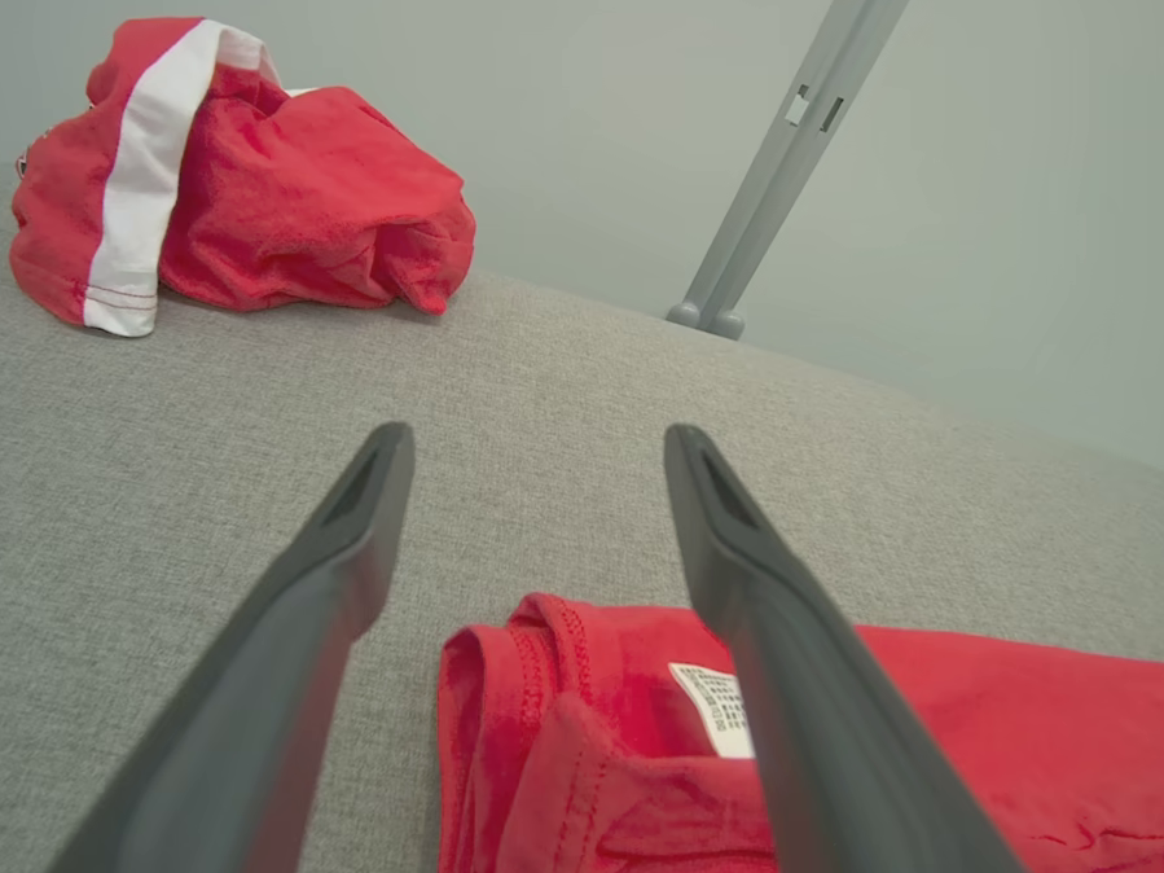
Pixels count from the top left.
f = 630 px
The span of the red cloth at (x=245, y=192) from edge to edge is 12 cm.
The length of the red cloth at (x=245, y=192) is about 17 cm.
The red cloth at (x=245, y=192) sits 26 cm from the camera.
